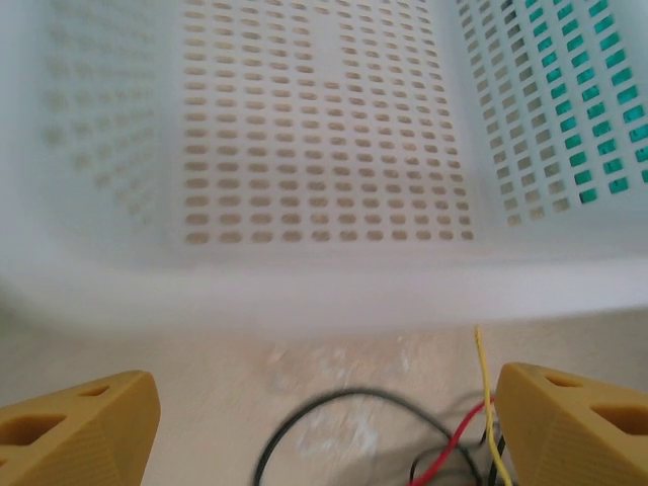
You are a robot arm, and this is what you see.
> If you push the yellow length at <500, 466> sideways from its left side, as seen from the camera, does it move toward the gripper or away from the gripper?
away from the gripper
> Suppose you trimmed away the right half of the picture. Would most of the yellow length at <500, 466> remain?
no
